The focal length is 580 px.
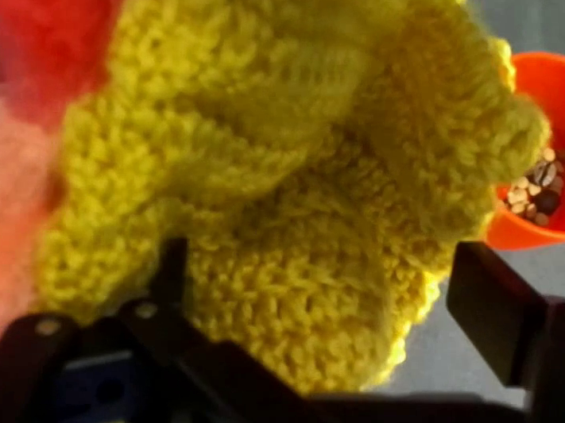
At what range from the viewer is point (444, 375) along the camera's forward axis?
0.233 m

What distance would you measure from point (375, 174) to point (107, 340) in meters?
0.083

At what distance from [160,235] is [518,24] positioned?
0.603 ft

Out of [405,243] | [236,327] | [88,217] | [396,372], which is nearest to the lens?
[88,217]

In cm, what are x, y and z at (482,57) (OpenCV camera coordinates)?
(4.6, -3.6, 14.2)

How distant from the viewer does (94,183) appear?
0.111 meters

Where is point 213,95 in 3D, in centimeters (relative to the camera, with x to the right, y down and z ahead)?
(-1.4, -2.3, 11.4)

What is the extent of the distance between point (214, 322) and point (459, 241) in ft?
0.224

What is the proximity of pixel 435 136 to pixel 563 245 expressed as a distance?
0.433 feet

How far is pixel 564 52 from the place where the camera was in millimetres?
249

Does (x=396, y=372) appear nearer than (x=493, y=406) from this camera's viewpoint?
No

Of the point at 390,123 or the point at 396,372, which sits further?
the point at 396,372

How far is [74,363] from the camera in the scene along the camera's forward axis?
0.105 m

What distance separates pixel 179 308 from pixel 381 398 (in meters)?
0.046

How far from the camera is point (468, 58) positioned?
142 mm

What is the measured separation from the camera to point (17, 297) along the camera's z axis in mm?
110

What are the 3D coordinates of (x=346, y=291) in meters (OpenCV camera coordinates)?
(0.016, 0.020, 0.146)

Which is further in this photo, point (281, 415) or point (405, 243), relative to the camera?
point (405, 243)

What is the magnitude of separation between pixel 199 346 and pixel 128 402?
2.6cm

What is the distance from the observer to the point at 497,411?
0.325 feet

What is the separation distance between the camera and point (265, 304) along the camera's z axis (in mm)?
140

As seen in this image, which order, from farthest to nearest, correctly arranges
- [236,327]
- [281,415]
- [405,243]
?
1. [405,243]
2. [236,327]
3. [281,415]

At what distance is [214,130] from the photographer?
0.389 feet
